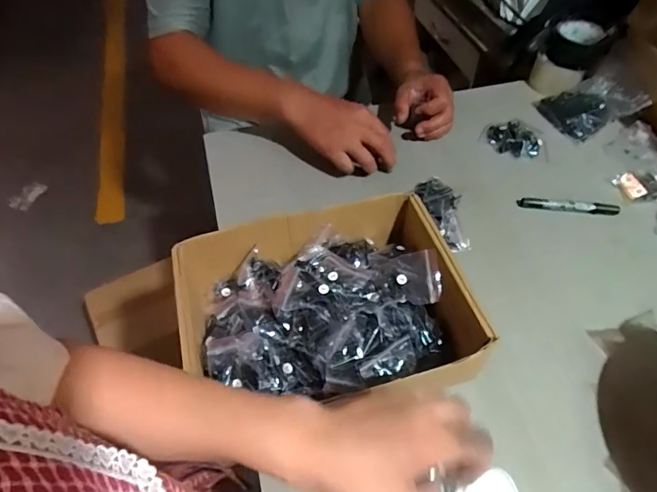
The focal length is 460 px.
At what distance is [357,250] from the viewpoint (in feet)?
1.772

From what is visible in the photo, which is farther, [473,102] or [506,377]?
[473,102]

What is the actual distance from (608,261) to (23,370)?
67.1 centimetres

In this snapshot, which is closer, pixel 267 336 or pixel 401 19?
pixel 267 336

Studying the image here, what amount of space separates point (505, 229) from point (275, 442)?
18.38 inches

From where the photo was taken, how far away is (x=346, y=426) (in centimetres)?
31.3

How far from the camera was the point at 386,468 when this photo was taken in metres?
0.303

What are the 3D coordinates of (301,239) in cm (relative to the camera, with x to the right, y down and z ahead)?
(-3.3, -0.7, 55.5)

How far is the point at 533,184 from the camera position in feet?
2.273

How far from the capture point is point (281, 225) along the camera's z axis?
0.532 m

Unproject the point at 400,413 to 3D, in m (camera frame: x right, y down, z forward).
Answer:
(0.050, 0.117, 0.318)

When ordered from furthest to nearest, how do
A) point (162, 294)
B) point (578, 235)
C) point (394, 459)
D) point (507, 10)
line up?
point (162, 294) → point (507, 10) → point (578, 235) → point (394, 459)

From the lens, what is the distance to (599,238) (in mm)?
642

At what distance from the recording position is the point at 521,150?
719 mm

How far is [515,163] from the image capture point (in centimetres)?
71.9

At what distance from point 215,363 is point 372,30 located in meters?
0.787

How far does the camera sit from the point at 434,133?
2.370 feet

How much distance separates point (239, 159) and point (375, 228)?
0.351 metres

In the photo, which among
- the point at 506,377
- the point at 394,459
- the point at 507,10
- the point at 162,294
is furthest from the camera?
the point at 162,294

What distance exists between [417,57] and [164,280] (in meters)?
0.839

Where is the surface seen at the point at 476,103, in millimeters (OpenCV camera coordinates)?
(260, -252, 805)

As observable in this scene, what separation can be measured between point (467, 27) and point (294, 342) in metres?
0.931

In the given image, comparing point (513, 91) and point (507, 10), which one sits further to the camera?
point (507, 10)
